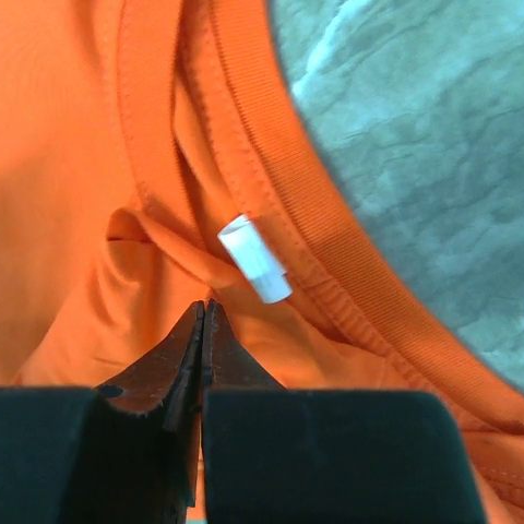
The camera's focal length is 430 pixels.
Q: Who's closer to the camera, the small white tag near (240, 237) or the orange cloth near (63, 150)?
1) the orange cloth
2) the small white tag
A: 2
